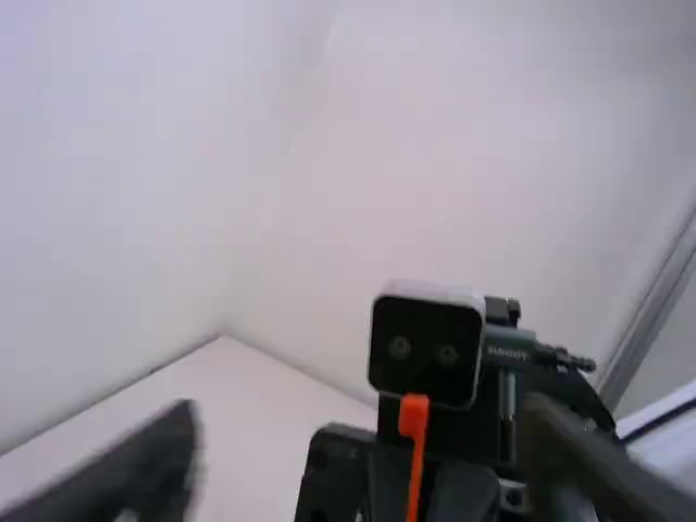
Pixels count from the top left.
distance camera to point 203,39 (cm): 58.0
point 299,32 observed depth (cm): 80.4
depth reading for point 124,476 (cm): 8.1
